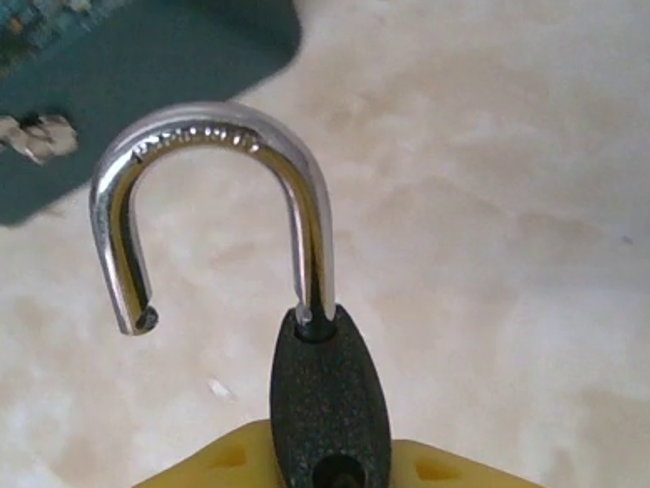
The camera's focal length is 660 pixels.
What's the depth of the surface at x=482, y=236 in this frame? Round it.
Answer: 19cm.
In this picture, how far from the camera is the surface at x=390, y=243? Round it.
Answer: 20cm.
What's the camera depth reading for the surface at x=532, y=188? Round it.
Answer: 18cm.
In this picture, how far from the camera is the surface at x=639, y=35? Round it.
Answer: 17cm.
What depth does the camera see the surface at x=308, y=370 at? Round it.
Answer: 8cm.
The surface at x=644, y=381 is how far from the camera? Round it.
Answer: 17cm.
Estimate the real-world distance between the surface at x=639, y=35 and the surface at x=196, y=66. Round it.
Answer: 13cm.
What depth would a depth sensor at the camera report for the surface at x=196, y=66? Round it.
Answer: 20cm.
